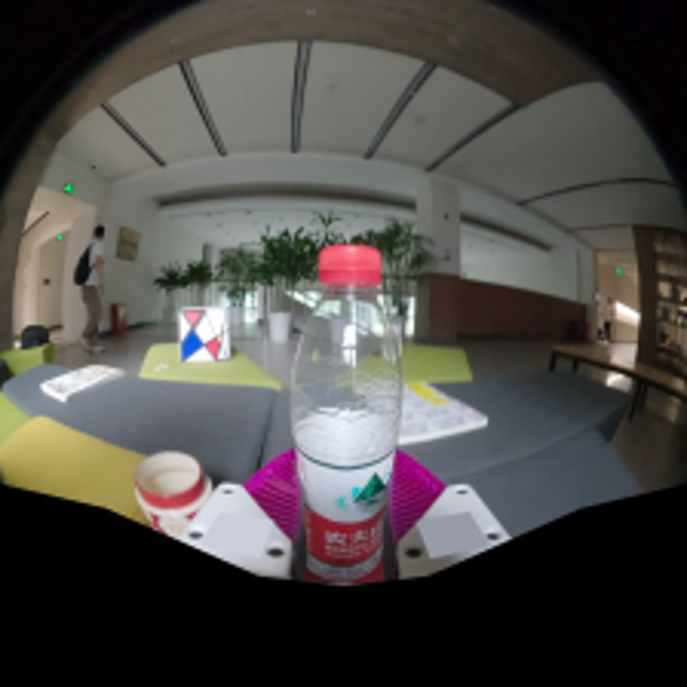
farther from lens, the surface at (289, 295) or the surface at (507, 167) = The surface at (289, 295)
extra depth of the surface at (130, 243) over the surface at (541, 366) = 109 centimetres
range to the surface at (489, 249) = 792 centimetres
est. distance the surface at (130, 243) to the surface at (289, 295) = 395 centimetres
